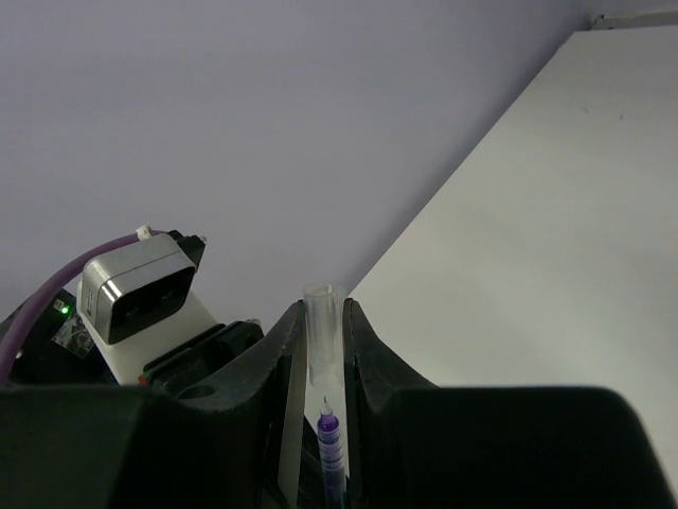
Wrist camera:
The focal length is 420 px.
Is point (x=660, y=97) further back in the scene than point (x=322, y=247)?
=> No
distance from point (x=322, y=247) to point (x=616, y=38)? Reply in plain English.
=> From point (x=322, y=247) to point (x=616, y=38) it is 49.9cm.
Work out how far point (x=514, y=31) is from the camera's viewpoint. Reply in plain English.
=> The depth of point (x=514, y=31) is 60.6cm.
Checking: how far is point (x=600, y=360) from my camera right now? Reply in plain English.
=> From the lens, point (x=600, y=360) is about 36.1cm away.
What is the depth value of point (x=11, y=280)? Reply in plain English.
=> The picture puts point (x=11, y=280) at a depth of 51.5cm.
